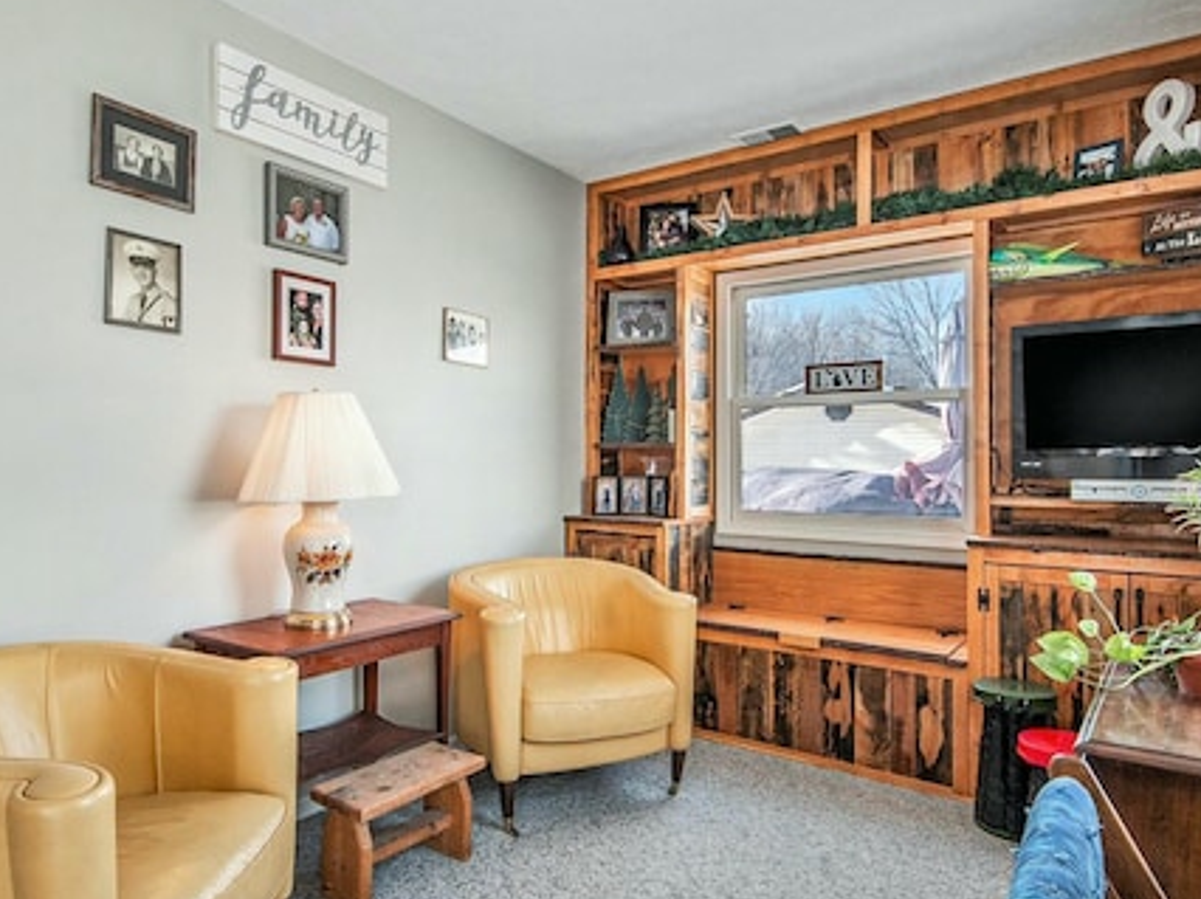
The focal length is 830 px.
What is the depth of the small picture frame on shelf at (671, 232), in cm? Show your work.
Endpoints: (639, 232), (694, 232)
Actual size ≈ 27.5 cm
Apparent size = 694 − 639 = 55 px
Distance from the camera = focal length × actual size / apparent size = 830 × 27.5 / 55 = 415.0 cm
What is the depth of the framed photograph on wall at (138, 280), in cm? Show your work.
Endpoints: (141, 235), (141, 329)
Actual size ≈ 27.7 cm
Apparent size = 329 − 235 = 94 px
Distance from the camera = focal length × actual size / apparent size = 830 × 27.7 / 94 = 244.6 cm
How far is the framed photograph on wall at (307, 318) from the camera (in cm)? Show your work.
Endpoints: (303, 273), (303, 364)
Actual size ≈ 31.4 cm
Apparent size = 364 − 273 = 91 px
Distance from the camera = focal length × actual size / apparent size = 830 × 31.4 / 91 = 286.4 cm
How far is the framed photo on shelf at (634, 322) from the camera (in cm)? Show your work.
Endpoints: (603, 318), (675, 317)
Actual size ≈ 35.8 cm
Apparent size = √((675 − 603)² + (318 − 317)²) = 72 px
Distance from the camera = focal length × actual size / apparent size = 830 × 35.8 / 72 = 412.7 cm
